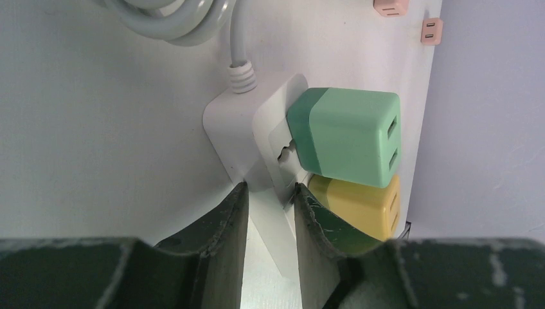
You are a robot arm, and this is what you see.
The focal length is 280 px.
Suppose the image were accidentally flipped horizontally. Would the green adapter then show up to the right or left of the short white power strip?
A. right B. left
B. left
To set a block down between the green adapter and the short white power strip in the image, which side of the short white power strip should it go on, left or right?
A. right B. left
A. right
